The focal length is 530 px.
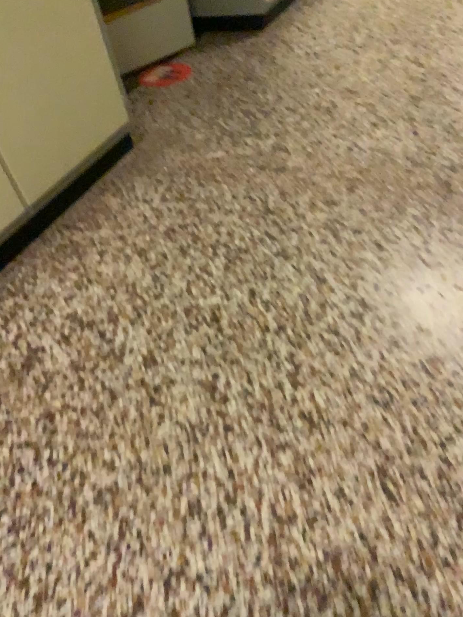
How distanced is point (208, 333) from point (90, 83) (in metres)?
1.11

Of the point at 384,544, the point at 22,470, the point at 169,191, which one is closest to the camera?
the point at 384,544

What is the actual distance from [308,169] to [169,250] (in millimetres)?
658

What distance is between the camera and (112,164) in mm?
2282

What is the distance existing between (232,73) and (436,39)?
1.07m

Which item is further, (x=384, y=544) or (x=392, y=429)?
(x=392, y=429)

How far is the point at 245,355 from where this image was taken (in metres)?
1.47

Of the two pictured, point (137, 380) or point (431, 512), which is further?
point (137, 380)

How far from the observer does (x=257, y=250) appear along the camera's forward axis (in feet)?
5.80

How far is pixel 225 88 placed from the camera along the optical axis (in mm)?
2698

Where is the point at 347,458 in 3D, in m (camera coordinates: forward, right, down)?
(1.21, 0.27, 0.35)

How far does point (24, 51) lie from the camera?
169 cm

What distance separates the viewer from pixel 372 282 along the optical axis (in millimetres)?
1589

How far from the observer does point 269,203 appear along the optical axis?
193 cm

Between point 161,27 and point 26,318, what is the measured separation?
202cm

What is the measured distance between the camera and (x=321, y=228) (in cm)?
179

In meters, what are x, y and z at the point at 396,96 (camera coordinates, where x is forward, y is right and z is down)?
(2.38, 0.75, -0.97)

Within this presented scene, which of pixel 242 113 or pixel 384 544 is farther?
pixel 242 113

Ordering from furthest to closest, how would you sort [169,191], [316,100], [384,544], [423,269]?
1. [316,100]
2. [169,191]
3. [423,269]
4. [384,544]

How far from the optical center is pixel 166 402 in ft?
4.60

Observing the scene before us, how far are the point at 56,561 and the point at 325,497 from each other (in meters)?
0.61

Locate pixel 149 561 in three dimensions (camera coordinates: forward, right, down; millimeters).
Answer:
(1125, -174, 538)

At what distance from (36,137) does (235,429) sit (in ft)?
4.02
